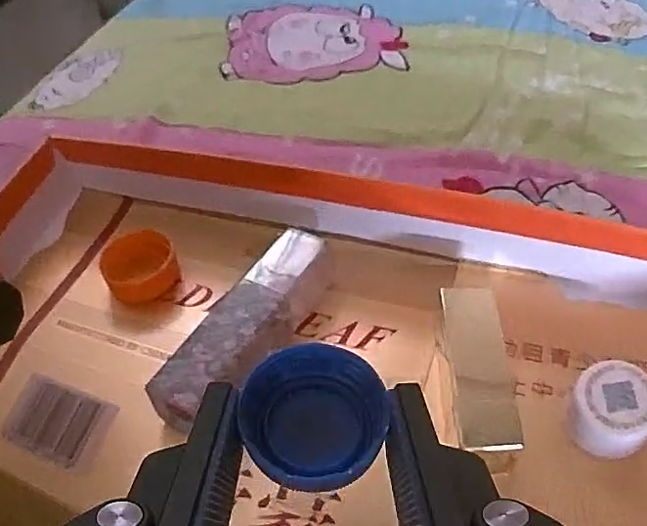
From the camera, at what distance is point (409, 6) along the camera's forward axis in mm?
379

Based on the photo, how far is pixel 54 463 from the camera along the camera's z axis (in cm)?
18.0

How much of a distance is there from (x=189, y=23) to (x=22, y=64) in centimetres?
176.6

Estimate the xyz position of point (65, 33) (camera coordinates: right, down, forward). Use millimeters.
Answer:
(-920, -812, 1909)

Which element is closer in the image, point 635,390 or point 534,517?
point 534,517

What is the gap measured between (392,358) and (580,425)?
6.6 centimetres

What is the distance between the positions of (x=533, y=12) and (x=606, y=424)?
29.9 centimetres

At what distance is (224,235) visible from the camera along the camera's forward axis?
0.799 ft

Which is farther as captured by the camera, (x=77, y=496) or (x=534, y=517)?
(x=77, y=496)

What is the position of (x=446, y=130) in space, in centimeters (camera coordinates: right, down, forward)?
(5.9, -6.3, 28.2)

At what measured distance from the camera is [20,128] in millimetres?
324

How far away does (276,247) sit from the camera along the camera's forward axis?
21.2 cm

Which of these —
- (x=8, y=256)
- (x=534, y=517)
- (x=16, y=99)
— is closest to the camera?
(x=534, y=517)

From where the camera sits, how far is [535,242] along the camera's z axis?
20.5 cm

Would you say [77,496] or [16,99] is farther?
[16,99]

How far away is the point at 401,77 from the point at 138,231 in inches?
6.67

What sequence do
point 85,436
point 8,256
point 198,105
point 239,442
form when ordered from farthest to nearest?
point 198,105 → point 8,256 → point 85,436 → point 239,442

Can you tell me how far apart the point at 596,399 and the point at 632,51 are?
0.261 m

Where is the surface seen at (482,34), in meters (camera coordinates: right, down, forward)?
(0.098, -0.140, 0.344)

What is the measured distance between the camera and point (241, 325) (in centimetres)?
18.9

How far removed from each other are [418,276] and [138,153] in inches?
4.96

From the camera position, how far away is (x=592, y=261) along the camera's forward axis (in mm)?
199

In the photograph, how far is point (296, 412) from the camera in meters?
0.121
